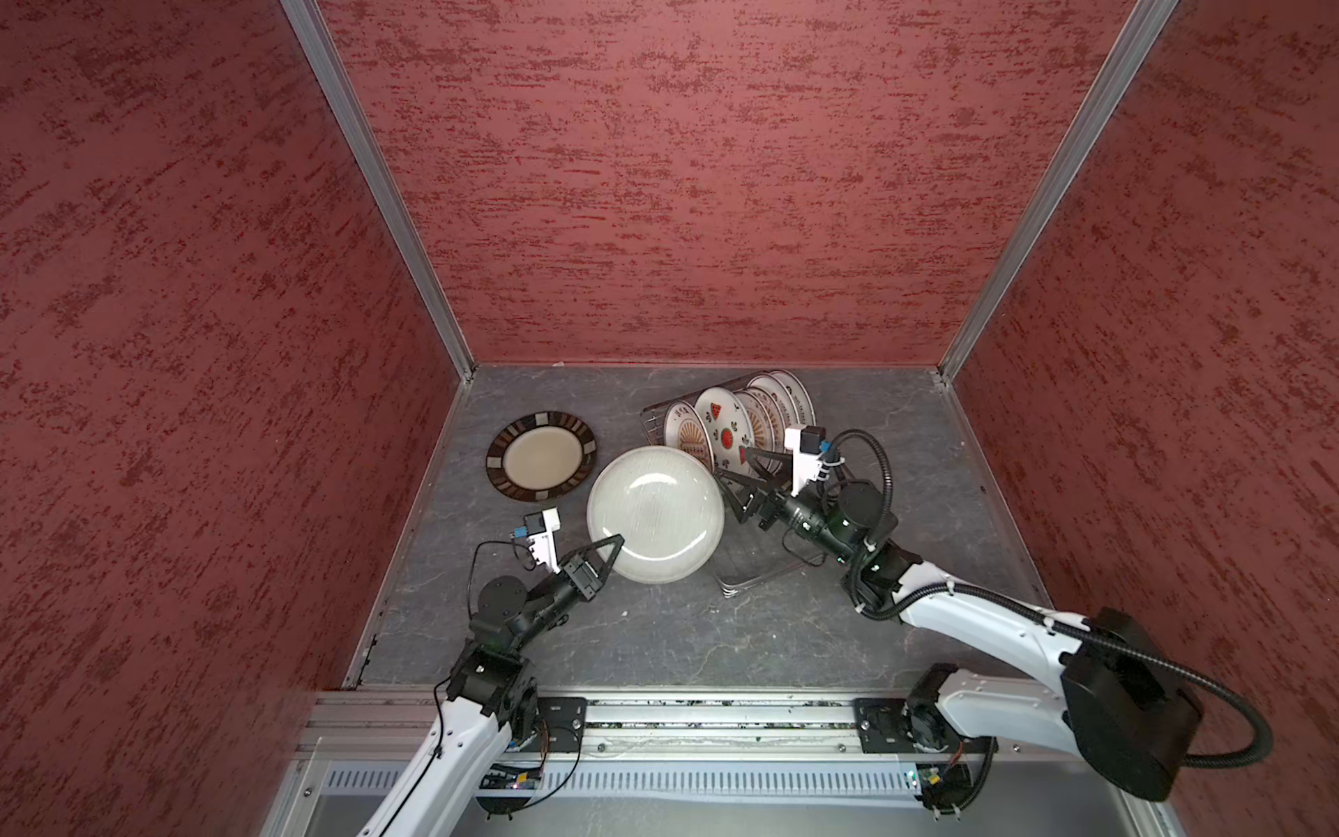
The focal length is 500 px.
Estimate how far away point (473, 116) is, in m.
0.844
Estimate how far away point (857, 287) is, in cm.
110.7
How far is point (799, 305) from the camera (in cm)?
113.5
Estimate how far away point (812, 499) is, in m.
0.675
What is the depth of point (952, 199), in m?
0.960
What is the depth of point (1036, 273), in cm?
99.8
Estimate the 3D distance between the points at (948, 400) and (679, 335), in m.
0.678
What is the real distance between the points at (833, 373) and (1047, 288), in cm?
45.6
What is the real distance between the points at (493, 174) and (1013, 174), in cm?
95.1
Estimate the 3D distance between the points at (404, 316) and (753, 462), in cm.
77.0
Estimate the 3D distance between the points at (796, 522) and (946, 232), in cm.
71.8
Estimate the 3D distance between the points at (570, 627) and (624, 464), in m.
0.310
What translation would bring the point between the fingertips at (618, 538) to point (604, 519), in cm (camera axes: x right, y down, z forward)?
-2.1, -3.1, -0.9
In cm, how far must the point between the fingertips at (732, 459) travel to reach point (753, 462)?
5.2
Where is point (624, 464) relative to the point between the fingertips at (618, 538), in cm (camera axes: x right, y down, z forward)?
1.0, -11.5, -1.2
